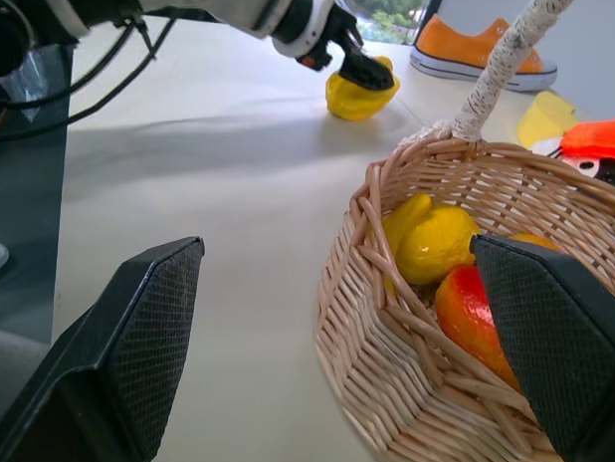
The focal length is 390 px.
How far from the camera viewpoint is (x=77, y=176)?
0.289 metres

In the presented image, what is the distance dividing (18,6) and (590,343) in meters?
0.312

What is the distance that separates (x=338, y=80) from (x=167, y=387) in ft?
1.254

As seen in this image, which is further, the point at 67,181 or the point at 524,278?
the point at 67,181

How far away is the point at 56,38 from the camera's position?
25.6cm

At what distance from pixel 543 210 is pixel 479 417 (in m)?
0.184

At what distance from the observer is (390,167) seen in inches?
7.92

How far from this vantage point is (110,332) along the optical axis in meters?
0.059

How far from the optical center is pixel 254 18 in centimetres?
30.0

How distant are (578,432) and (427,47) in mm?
643

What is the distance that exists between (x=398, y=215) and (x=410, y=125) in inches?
10.63

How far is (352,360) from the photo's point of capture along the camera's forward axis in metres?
0.186

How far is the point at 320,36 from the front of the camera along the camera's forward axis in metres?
0.335

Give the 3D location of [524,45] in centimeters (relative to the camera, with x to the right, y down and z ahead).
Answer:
(10.9, -9.3, 19.6)

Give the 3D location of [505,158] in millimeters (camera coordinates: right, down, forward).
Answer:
(127, -47, 253)

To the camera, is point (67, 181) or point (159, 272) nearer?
point (159, 272)

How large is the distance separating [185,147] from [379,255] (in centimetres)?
24.3

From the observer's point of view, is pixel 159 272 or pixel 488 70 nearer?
pixel 159 272

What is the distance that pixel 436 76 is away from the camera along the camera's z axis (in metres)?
0.623

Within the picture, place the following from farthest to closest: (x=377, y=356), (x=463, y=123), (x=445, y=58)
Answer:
(x=445, y=58) → (x=463, y=123) → (x=377, y=356)

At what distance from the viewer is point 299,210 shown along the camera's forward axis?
0.316 meters

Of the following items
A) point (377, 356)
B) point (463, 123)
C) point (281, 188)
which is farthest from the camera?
point (281, 188)

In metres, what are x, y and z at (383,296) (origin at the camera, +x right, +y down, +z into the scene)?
(0.029, 0.025, 0.152)
